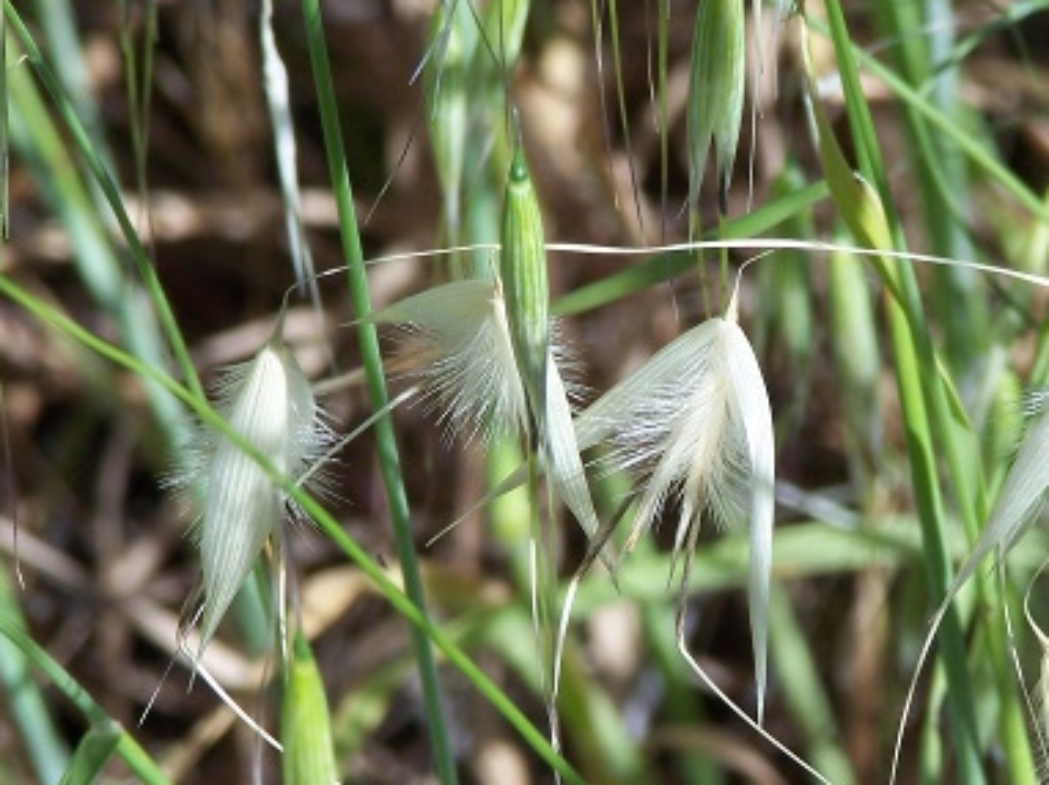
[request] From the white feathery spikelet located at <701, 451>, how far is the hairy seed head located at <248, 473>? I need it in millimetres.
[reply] 31 mm
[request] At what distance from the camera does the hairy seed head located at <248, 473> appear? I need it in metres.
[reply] 0.209 m
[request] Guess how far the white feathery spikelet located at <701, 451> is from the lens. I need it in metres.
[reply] 0.213 m
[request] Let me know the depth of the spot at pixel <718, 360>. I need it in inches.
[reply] 8.2 in
